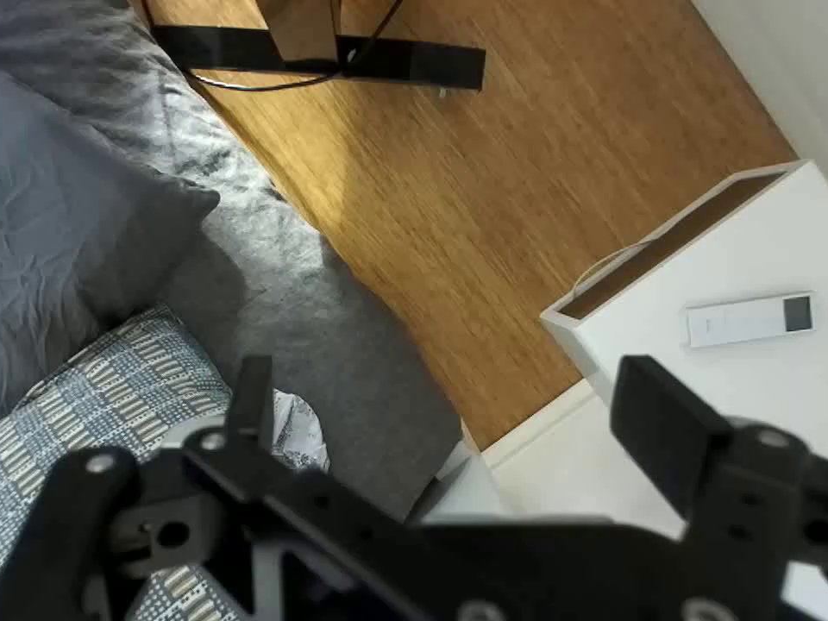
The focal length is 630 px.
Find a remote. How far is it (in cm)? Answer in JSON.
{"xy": [742, 322], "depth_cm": 66.3}
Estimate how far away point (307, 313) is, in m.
0.906
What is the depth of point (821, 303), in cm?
67.0
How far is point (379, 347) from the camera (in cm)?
94.0
